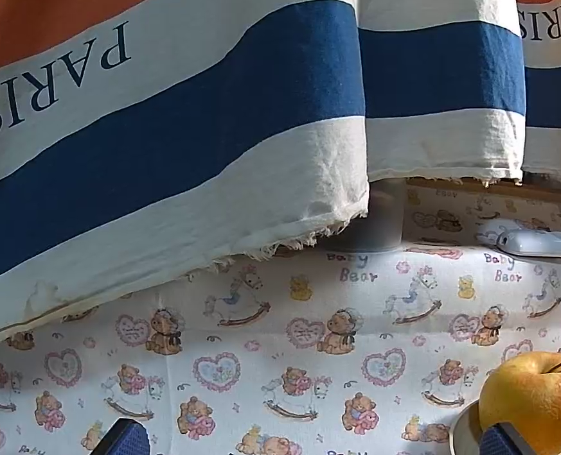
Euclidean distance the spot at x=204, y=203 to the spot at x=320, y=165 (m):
0.07
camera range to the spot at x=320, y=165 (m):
0.17
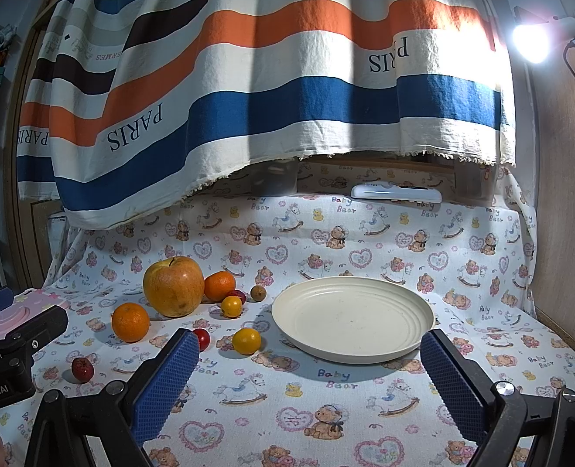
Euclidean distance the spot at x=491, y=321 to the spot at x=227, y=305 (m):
0.41
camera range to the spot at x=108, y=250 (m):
0.47
